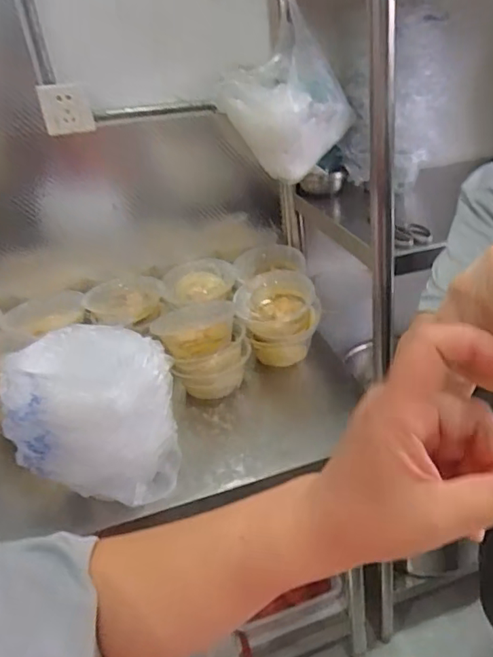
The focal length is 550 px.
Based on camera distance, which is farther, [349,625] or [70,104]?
[349,625]

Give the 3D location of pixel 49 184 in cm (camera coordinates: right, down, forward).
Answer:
(-55.5, -41.2, 166.2)

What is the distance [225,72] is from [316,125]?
195 millimetres

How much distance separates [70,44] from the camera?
1242 millimetres

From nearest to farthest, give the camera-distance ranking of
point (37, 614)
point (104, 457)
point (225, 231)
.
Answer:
point (37, 614) → point (104, 457) → point (225, 231)

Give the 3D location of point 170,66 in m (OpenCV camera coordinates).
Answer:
(-0.149, -0.535, 1.155)

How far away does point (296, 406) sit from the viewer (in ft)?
3.50

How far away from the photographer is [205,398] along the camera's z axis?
3.658ft

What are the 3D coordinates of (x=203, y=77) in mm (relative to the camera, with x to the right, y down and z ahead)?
(-78, -484, 1083)

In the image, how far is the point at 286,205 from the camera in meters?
1.32

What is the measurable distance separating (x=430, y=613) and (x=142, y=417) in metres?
1.16

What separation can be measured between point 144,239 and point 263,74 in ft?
1.93

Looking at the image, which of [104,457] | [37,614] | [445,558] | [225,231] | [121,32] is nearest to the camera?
[37,614]

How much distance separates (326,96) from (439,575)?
1173 millimetres

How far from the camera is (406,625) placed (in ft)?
4.80

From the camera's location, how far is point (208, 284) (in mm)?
1302

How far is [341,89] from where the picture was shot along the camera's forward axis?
3.708ft

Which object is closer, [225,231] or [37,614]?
[37,614]

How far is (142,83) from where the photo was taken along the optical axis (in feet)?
3.93

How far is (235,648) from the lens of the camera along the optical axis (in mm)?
1212

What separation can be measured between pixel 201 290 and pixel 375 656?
1065mm

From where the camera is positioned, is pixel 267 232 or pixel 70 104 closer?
pixel 70 104

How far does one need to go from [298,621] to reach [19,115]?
1514mm
